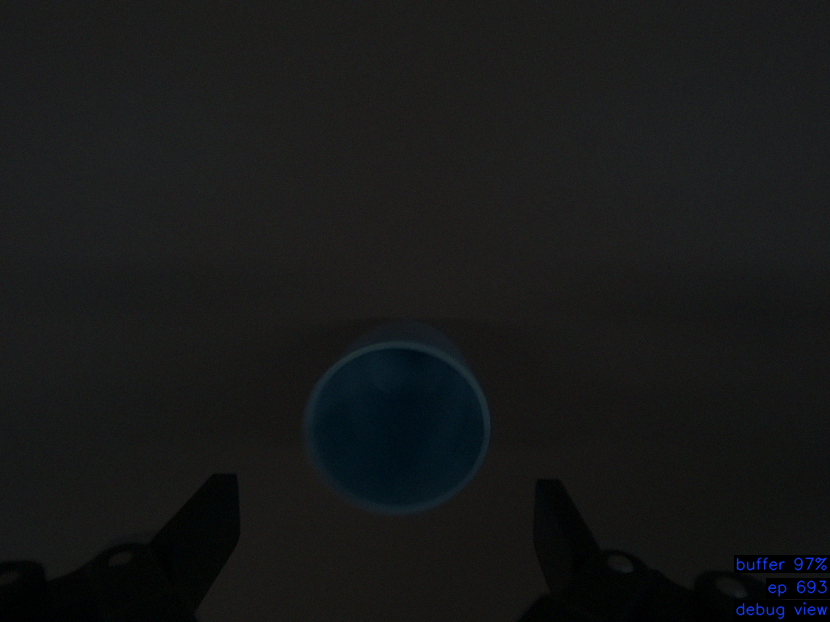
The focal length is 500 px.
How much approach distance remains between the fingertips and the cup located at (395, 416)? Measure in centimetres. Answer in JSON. {"result_cm": 12.9}
